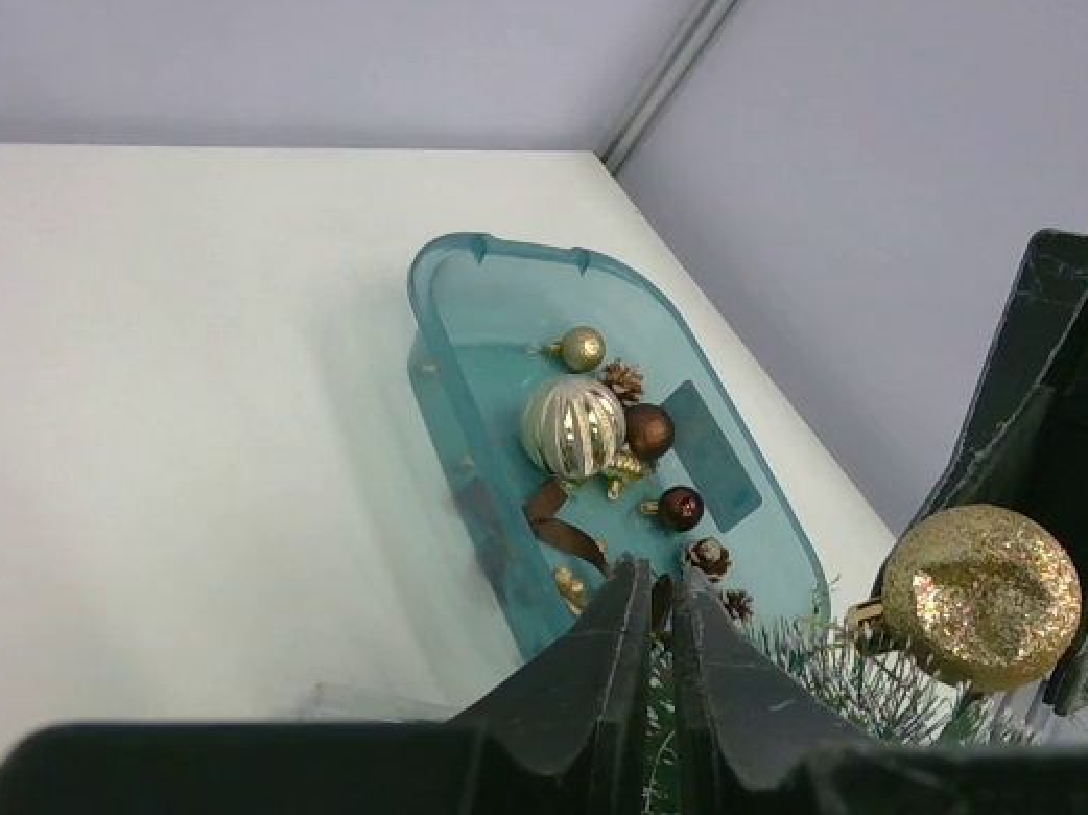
If the small gold ball seen at (982, 590) were turned to face away from the glossy brown ball ornament seen at (648, 423), which way would it face in the image, left or right? Right
A tool is carried from the small gold ball seen at (982, 590) straight over to the glossy brown ball ornament seen at (648, 423). Does it head left or right in the picture? Left
Sweeping upward from the bottom border of the picture, would the small gold ball seen at (982, 590) be reached before the glossy brown ball ornament seen at (648, 423)? Yes
Should the photographer's focus distance for the small gold ball seen at (982, 590) be set nearer or farther compared with that for the glossy brown ball ornament seen at (648, 423)? Nearer
